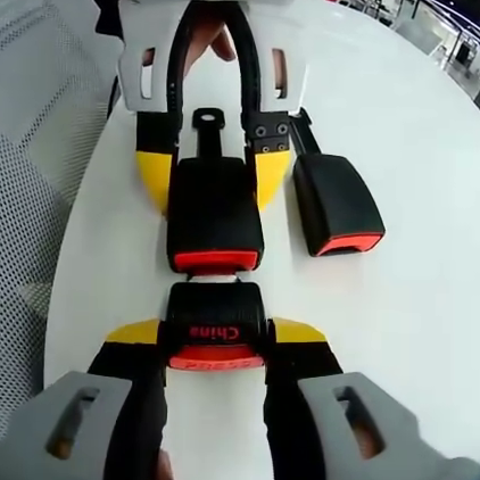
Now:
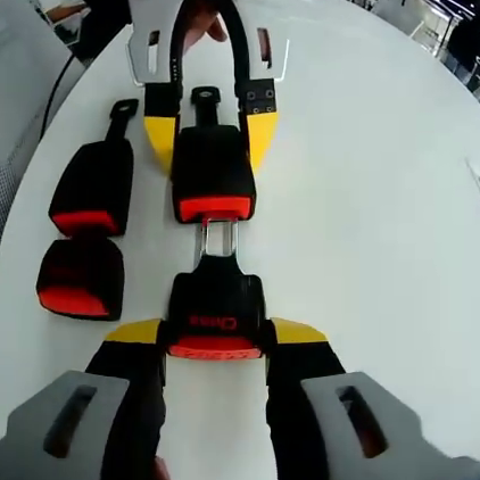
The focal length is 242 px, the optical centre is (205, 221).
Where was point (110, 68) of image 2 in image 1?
hidden
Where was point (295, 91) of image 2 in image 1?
[362, 121]
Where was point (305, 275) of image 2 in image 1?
[396, 302]
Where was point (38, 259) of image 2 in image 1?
[132, 298]
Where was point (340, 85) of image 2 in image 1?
[392, 117]
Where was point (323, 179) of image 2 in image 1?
[399, 214]
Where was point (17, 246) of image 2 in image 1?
[93, 278]
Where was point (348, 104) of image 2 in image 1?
[401, 137]
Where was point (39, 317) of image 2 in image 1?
hidden
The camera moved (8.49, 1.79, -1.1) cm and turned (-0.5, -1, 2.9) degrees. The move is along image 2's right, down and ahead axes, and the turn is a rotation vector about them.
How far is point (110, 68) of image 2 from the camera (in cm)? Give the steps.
Same point in image 1: hidden, so can't triangulate
Depth ≈ 27.8 cm
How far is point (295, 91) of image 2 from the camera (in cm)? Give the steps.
Same point in image 1: (362, 121)
Lens distortion: too large to triangulate
Depth ≈ 23.9 cm
